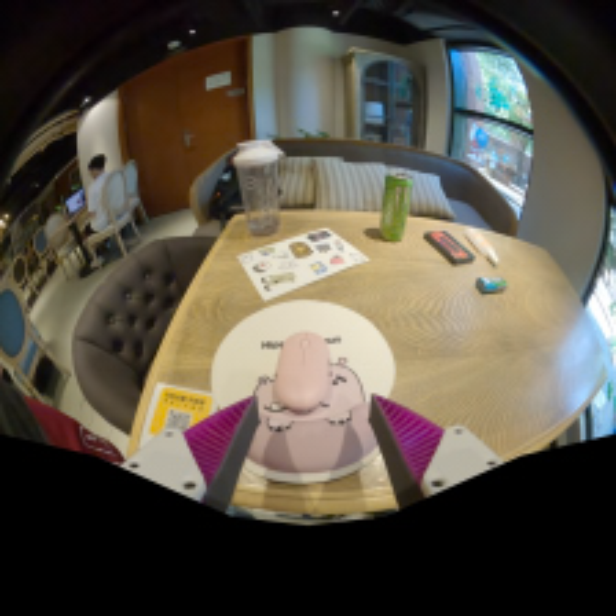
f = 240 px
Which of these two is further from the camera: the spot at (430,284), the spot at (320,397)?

The spot at (430,284)

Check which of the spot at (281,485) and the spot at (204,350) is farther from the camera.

The spot at (204,350)

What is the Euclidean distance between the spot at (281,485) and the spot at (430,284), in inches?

Around 15.2 inches

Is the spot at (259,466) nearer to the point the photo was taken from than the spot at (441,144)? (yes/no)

Yes

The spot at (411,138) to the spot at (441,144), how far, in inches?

Around 19.8 inches

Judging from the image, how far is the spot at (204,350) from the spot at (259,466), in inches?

Around 7.0 inches

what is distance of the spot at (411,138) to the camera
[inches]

Around 80.7 inches

